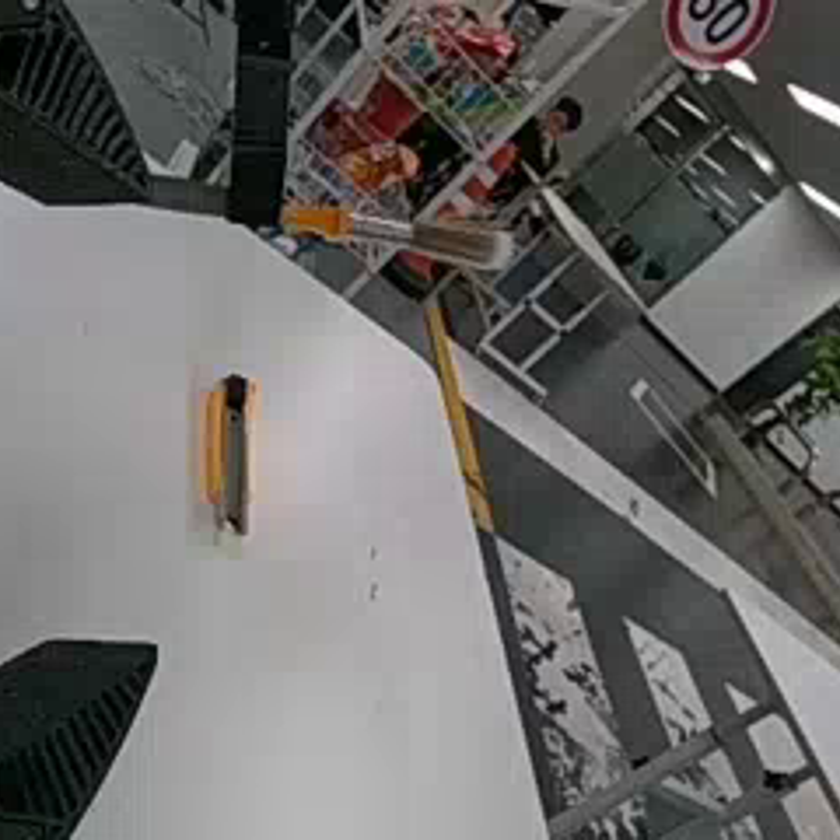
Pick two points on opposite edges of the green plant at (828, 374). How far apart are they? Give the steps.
True span ≈ 74.7 cm
Edge pixels: (822, 334), (835, 414)
Span in pixels = √((835 - 822)² + (414 - 334)²) = 81 px
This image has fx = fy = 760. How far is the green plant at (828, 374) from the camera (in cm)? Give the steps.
Depth = focal length × true span / span in pixels = 760 × 74.7 / 81 = 700.9 cm
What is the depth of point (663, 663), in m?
2.823
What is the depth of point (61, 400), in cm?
44.2
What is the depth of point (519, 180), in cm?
399.4
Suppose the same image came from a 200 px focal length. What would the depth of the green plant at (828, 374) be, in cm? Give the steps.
Depth = focal length × true span / span in pixels = 200 × 74.7 / 81 = 184.4 cm
